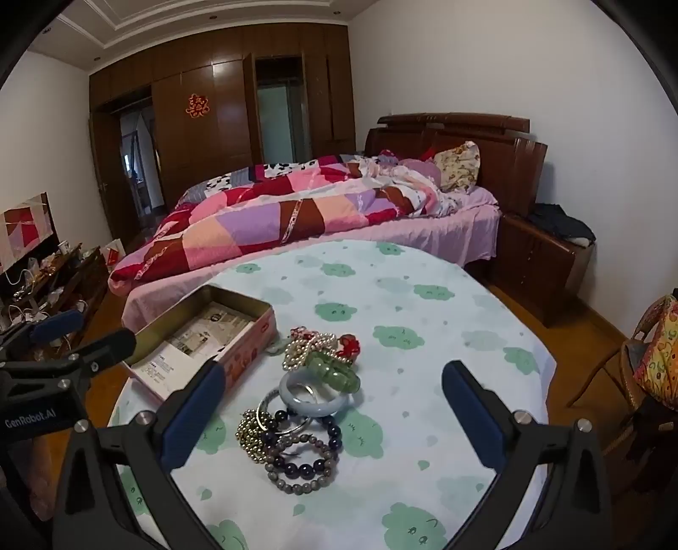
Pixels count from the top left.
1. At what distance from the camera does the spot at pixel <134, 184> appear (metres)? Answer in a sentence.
The distance between the camera and the spot at pixel <134, 184> comes out to 3.09 meters.
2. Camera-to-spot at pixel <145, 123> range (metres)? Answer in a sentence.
The picture puts the spot at pixel <145, 123> at a depth of 2.74 meters.
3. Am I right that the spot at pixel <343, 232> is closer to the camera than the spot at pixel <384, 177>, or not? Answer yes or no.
Yes
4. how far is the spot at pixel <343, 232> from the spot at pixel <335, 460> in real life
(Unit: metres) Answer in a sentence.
The spot at pixel <343, 232> lies at a distance from the spot at pixel <335, 460> of about 0.94 meters.
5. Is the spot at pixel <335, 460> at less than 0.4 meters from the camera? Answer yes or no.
Yes
